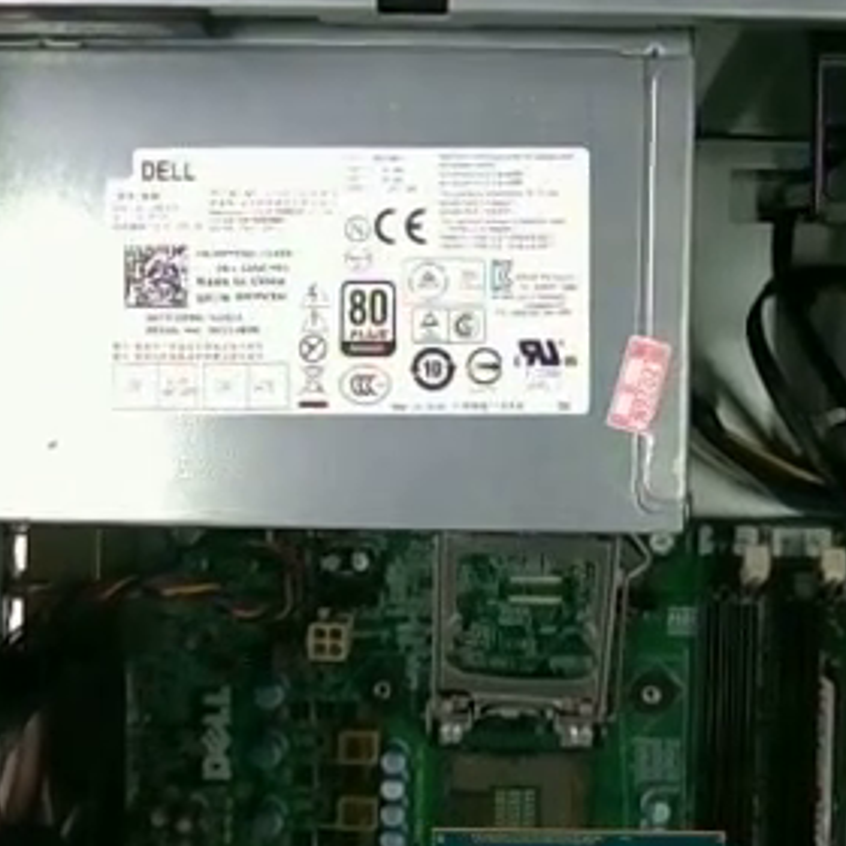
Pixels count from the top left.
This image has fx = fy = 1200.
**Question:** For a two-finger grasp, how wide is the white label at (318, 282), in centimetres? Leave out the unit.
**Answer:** 4.2

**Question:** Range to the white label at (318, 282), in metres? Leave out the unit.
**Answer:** 0.191

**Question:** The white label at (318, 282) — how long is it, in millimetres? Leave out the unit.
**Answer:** 74

